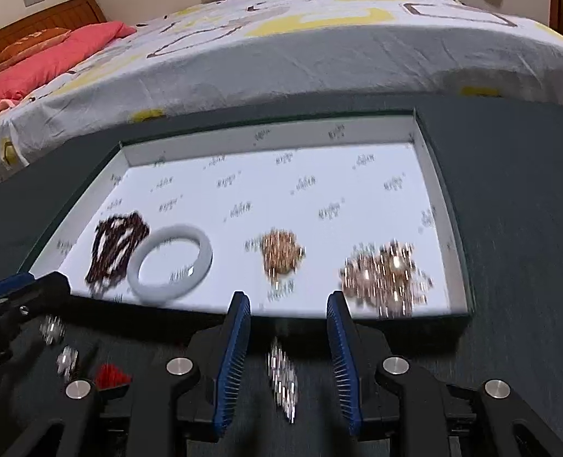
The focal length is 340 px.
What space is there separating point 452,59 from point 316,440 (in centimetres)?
50.5

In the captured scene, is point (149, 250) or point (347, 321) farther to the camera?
point (149, 250)

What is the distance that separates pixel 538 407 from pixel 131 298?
27.0cm

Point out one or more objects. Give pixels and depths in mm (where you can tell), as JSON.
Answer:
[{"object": "dark red bead necklace", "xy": [115, 246]}, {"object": "white bangle", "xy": [170, 263]}, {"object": "red tassel", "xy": [110, 375], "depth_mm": 170}, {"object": "white-lined tray", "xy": [445, 216], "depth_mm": 199}, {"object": "small gold chain", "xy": [281, 252]}]

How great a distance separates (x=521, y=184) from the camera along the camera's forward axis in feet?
0.792

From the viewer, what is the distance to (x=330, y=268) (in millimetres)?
217

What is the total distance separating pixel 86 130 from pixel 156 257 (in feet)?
1.779

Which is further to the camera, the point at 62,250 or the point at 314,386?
the point at 62,250

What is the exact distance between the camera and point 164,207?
0.992 feet

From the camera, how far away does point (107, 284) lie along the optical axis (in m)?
0.243

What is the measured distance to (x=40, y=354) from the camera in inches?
7.98

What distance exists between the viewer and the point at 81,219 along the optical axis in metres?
0.304

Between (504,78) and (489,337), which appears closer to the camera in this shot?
(489,337)

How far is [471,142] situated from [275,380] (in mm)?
298

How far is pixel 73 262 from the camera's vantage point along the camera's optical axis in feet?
0.891

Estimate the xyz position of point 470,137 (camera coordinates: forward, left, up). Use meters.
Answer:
(0.311, -0.201, 0.095)

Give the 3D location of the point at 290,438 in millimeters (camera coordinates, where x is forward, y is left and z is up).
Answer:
(145, -4, -104)

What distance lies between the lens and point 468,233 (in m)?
0.217
